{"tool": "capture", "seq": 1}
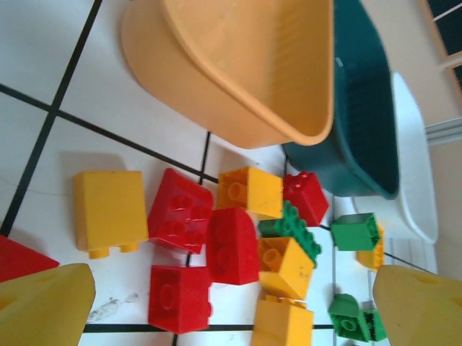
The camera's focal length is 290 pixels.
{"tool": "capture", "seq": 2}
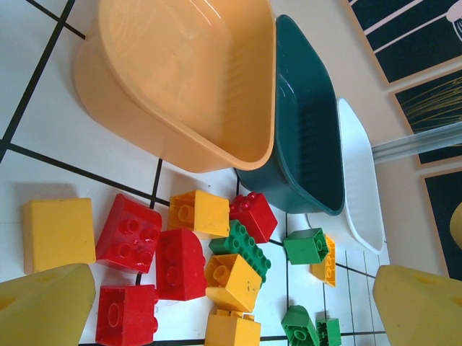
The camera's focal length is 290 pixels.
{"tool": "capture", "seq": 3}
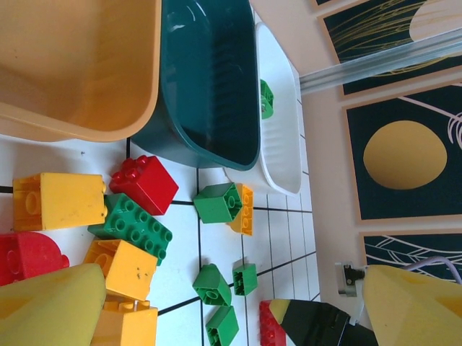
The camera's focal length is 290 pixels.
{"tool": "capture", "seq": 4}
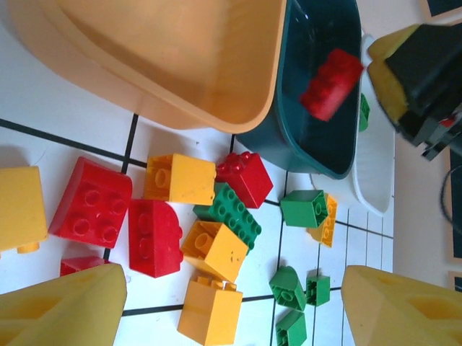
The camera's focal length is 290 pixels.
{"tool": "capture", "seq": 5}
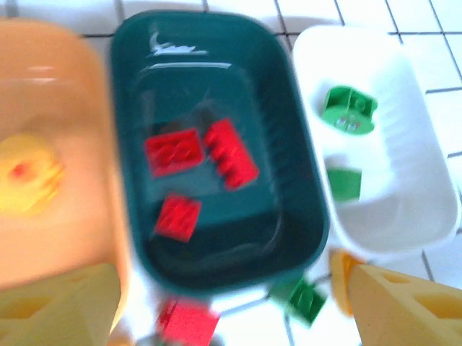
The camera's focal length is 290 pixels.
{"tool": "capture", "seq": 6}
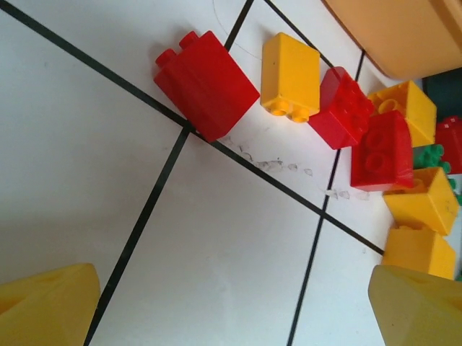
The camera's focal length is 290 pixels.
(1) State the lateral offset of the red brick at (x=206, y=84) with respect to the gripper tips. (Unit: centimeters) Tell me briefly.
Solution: Estimate: 1.2 centimetres left.
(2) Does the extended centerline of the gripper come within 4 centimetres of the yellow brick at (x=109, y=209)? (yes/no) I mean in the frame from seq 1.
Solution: no
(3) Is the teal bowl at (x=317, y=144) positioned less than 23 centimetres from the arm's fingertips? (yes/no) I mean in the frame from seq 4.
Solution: no
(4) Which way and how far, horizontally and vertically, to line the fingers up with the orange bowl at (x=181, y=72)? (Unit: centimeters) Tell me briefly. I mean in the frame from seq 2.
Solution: 5.0 centimetres left and 3.8 centimetres up, roughly.
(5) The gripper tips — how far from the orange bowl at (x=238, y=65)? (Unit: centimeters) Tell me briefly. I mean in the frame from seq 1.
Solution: Looks like 21.1 centimetres.
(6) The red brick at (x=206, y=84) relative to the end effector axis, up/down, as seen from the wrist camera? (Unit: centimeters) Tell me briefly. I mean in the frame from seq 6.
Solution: 5.3 centimetres up in the wrist view.
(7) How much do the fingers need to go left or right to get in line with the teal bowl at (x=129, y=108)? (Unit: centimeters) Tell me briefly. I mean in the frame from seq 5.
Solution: It comes to 9.8 centimetres left.
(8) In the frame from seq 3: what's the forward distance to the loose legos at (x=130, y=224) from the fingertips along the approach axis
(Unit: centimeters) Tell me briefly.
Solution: 10.7 centimetres along the approach axis.
